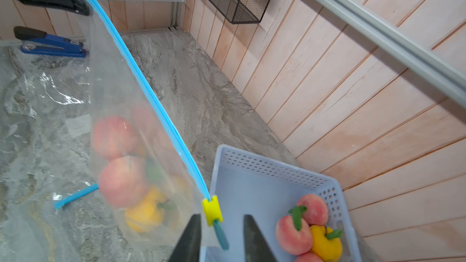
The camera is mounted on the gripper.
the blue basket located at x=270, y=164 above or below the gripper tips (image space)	above
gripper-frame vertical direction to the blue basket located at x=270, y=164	down
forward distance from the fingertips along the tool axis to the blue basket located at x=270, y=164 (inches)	11.9
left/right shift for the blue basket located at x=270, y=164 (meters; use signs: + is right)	0.113
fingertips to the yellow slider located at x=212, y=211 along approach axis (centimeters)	0.8
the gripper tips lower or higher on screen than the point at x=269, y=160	lower
